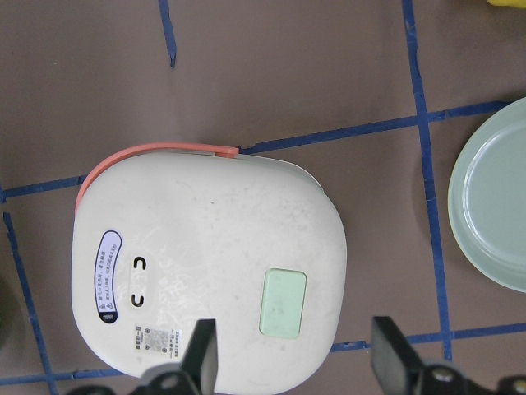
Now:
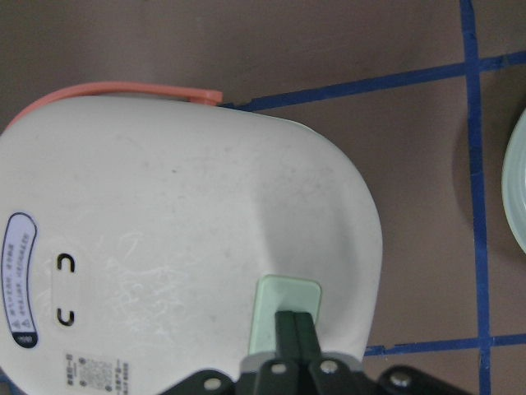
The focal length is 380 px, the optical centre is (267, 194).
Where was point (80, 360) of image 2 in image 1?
[145, 330]
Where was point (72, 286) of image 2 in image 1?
[143, 279]
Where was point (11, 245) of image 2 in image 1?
[103, 252]
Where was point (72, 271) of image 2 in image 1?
[144, 269]
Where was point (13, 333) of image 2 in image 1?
[99, 313]
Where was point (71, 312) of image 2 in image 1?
[142, 296]
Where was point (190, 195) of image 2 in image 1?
[222, 218]
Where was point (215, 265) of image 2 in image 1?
[238, 262]
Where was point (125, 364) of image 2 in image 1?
[177, 331]
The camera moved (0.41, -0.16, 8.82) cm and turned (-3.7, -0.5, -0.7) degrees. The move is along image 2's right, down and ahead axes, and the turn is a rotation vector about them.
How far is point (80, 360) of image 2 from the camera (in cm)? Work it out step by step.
Match in image 1: (145, 330)
Lens distortion: small
Corrected for the turn = (145, 330) rotated by (3.7, 0.5, 0.7) degrees = (150, 301)
Shift in x = 150 - 80 = 70 px
Pixels from centre = 150 - 267 = -117 px
Depth = (focal length * move right - pixels from centre * move ahead) / shift = (380 * 0.41 - (-117) * 8.82) / 70 = (155.8 - (-1031.94)) / 70 = 1187.74 / 70 = 17.0 cm
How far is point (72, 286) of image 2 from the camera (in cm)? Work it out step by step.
Match in image 1: (143, 279)
Lens distortion: small
Corrected for the turn = (143, 279) rotated by (3.7, 0.5, 0.7) degrees = (147, 252)
Shift in x = 147 - 72 = 75 px
Pixels from centre = 147 - 267 = -120 px
Depth = (focal length * move right - pixels from centre * move ahead) / shift = (380 * 0.41 - (-120) * 8.82) / 75 = (155.8 - (-1058.4)) / 75 = 1214.2 / 75 = 16.2 cm
